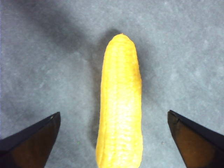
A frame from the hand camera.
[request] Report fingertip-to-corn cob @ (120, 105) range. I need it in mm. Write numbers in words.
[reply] Seventeen millimetres.
